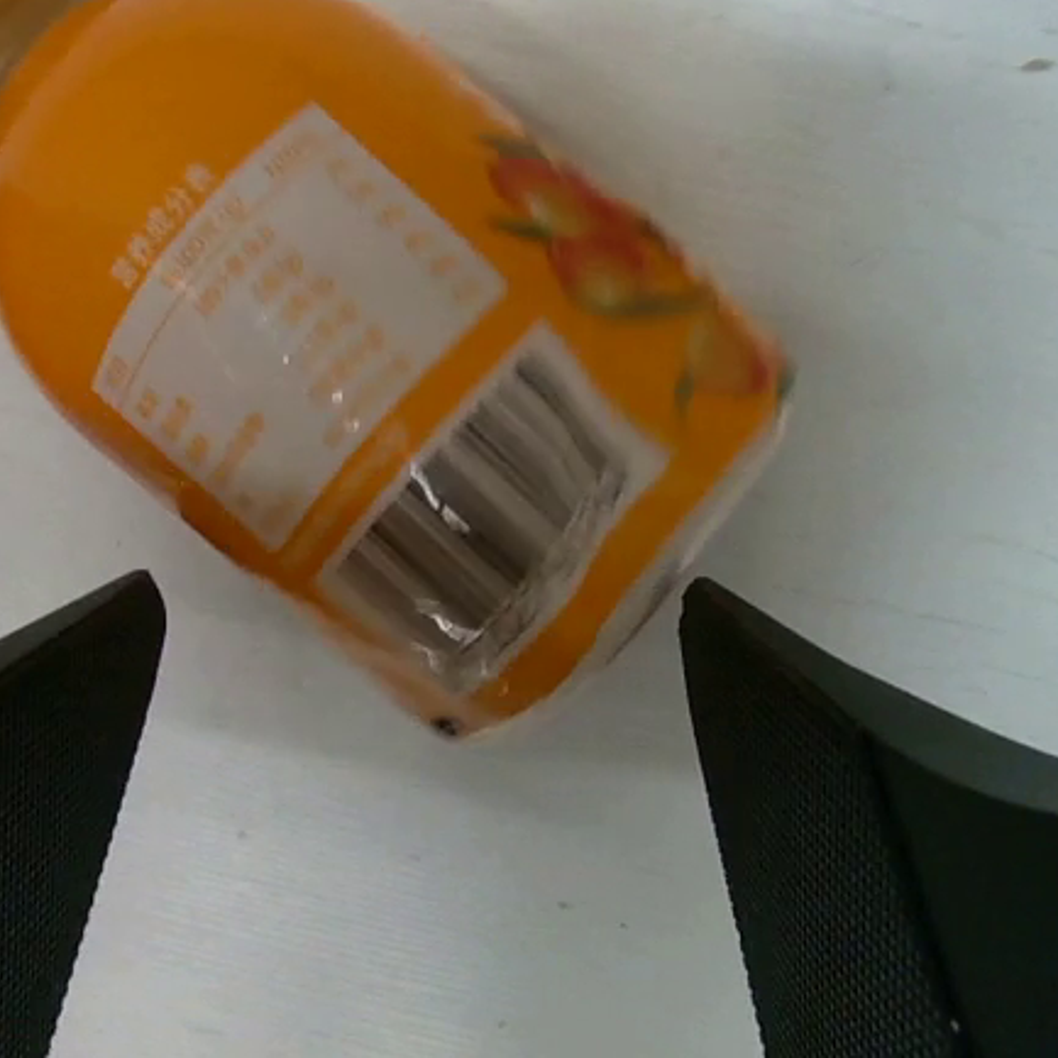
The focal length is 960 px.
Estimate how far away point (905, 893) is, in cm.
7.3
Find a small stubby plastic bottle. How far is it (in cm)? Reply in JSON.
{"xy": [436, 384], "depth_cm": 9.5}
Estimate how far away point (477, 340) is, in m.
0.095
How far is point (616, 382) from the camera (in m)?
0.098
